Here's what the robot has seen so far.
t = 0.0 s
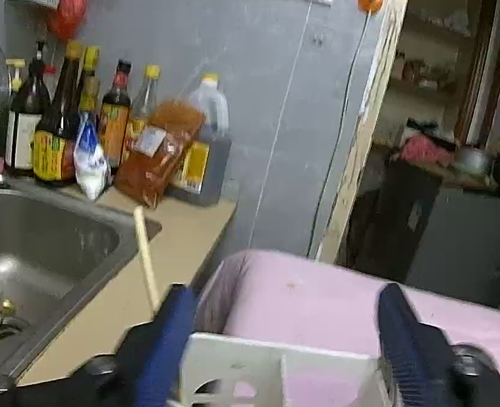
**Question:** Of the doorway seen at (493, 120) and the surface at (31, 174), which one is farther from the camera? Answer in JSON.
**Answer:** {"answer": "doorway seen at (493, 120)"}

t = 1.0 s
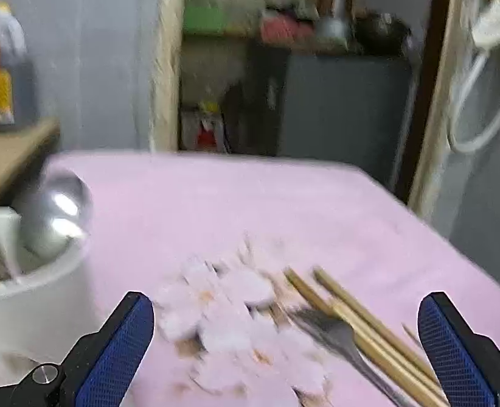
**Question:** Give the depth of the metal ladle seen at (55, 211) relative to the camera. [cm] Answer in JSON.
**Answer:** {"answer_cm": 14.3}

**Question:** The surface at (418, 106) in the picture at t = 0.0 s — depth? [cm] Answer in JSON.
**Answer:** {"answer_cm": 193.9}

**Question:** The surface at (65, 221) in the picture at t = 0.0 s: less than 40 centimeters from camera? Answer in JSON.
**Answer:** {"answer": false}

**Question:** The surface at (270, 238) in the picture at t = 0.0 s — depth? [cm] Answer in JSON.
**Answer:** {"answer_cm": 83.5}

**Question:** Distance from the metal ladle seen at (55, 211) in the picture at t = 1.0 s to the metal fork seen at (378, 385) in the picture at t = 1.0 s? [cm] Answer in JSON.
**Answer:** {"answer_cm": 22.0}

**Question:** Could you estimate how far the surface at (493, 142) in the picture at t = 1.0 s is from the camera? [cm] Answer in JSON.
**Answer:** {"answer_cm": 83.6}

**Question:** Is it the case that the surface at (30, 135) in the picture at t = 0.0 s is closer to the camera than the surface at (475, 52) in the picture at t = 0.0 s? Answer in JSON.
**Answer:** {"answer": true}

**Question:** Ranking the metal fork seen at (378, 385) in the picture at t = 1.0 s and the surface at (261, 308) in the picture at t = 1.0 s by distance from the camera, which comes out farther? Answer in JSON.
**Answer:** {"answer": "surface at (261, 308) in the picture at t = 1.0 s"}

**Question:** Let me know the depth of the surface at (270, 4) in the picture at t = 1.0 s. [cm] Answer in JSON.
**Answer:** {"answer_cm": 182.9}

